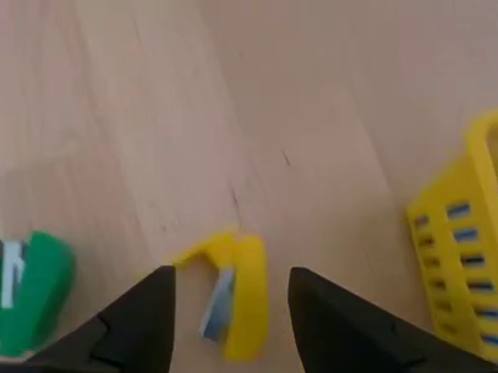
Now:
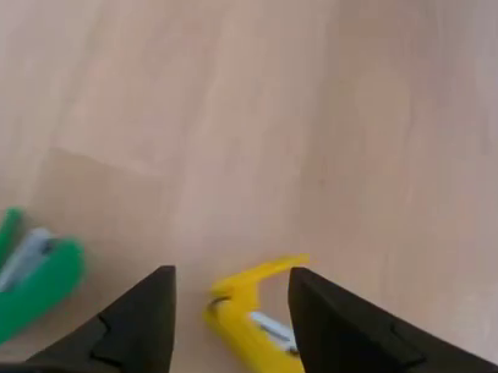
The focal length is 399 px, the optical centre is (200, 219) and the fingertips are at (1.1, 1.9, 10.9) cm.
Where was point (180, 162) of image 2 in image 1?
[104, 126]
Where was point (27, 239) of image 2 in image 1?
[6, 253]
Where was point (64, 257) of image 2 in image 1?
[46, 252]
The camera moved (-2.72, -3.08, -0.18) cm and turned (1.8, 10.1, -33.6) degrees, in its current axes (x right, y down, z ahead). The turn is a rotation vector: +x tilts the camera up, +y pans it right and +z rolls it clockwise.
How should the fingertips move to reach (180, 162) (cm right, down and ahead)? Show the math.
Match in image 1: (104, 126)
Lens distortion: small
Corrected for the turn = (104, 126) rotated by (-1.8, -10.1, 33.6) degrees = (99, 75)
Parallax in y = 75 - 162 = -87 px
Pixels from centre = 75 - 219 = -144 px
Depth = (focal length * move down - pixels from centre * move ahead) / parallax = (399 * (-3.08) - (-144) * (-0.18)) / (-87) = (-1228.92 - 25.92) / (-87) = -1254.84 / (-87) = 14.4 cm
Right of the camera = (x - centre x) * depth / focal length = (180 - 200) * 14.4 / 399 = -0.7 cm
Down from the camera = (y - centre y) * depth / focal length = (162 - 219) * 14.4 / 399 = -2.1 cm
Offset = (right, down, depth) - fingertips = (-0.7, -2.1, 14.4) - (1.1, 1.9, 10.9) = (-1.8, -4.0, 3.5) cm
Between the fingers? no
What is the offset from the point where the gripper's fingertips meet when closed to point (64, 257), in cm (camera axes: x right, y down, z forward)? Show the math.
Match in image 1: (46, 252)
Lens distortion: small
Corrected for the turn = (46, 252) rotated by (-1.8, -10.1, 33.6) degrees = (-33, 147)
Parallax in y = 147 - 257 = -110 px
Pixels from centre = 147 - 219 = -72 px
Depth = (focal length * move down - pixels from centre * move ahead) / parallax = (399 * (-3.08) - (-72) * (-0.18)) / (-110) = (-1228.92 - 12.96) / (-110) = -1241.88 / (-110) = 11.3 cm
Right of the camera = (x - centre x) * depth / focal length = (64 - 200) * 11.3 / 399 = -3.9 cm
Down from the camera = (y - centre y) * depth / focal length = (257 - 219) * 11.3 / 399 = 1.1 cm
Offset = (right, down, depth) - fingertips = (-3.9, 1.1, 11.3) - (1.1, 1.9, 10.9) = (-5.0, -0.8, 0.4) cm
Between the fingers? maybe
